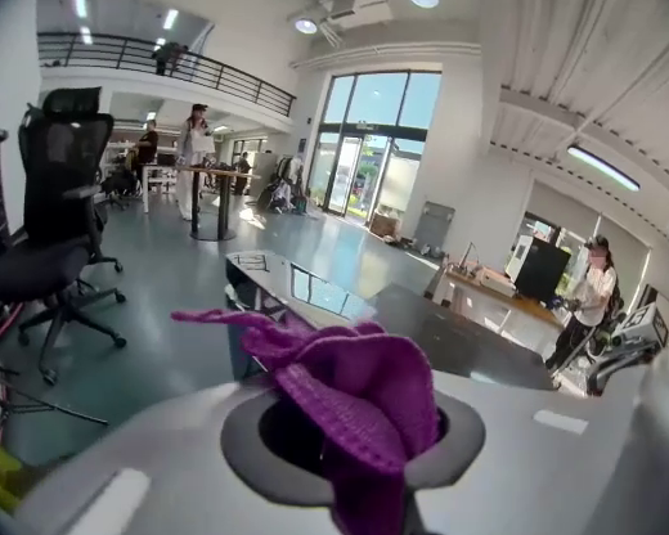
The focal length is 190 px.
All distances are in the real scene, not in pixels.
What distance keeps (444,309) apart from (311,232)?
284.2 cm

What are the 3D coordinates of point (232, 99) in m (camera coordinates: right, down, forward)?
(-2.478, -3.945, 3.447)

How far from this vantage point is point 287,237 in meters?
2.638

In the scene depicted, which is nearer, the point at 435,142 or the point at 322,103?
the point at 435,142

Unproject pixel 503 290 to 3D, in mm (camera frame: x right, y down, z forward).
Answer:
(1180, 164, 1084)

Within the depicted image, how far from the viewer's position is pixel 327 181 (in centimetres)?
507.8

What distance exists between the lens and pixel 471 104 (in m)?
2.551

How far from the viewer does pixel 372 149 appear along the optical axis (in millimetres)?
4263

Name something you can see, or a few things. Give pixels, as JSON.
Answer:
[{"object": "cloth", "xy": [359, 387]}]

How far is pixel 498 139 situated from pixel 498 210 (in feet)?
4.318

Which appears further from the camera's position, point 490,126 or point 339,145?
point 339,145

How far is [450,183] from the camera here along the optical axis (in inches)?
127.83

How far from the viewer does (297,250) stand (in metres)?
2.310

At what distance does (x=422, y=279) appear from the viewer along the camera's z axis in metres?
2.451

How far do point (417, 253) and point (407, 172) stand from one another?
1.945 m

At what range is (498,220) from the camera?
2940 mm

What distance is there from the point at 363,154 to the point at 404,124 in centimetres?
124.0

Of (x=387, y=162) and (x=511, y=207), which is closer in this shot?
(x=511, y=207)
